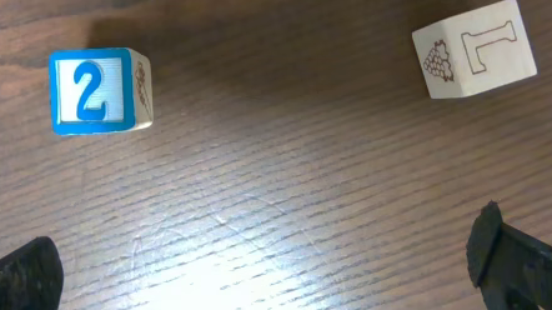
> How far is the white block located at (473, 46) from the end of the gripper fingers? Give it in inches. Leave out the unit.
4.6
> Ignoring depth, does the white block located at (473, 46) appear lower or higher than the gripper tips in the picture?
higher
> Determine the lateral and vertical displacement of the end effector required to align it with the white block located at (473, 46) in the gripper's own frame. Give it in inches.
right by 3.2, up by 1.3
